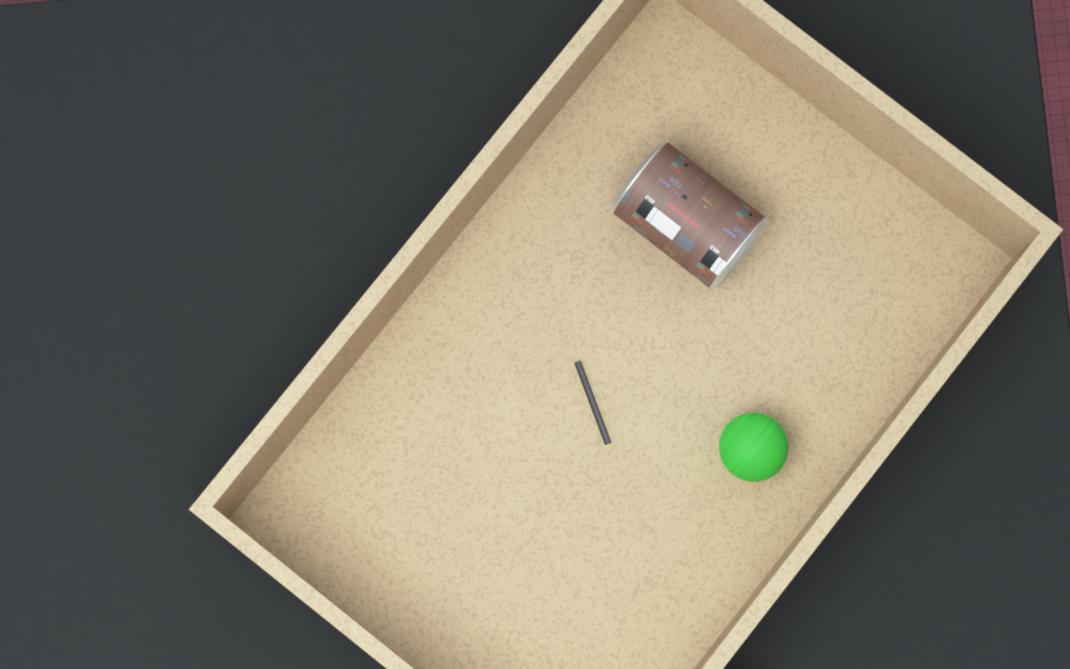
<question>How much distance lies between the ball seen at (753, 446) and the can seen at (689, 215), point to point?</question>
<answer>19 cm</answer>
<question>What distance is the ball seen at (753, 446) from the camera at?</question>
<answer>204 cm</answer>
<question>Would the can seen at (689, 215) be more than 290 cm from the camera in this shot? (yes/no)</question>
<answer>No</answer>
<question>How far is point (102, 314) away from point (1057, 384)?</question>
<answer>80 cm</answer>
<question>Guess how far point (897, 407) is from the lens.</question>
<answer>208 cm</answer>
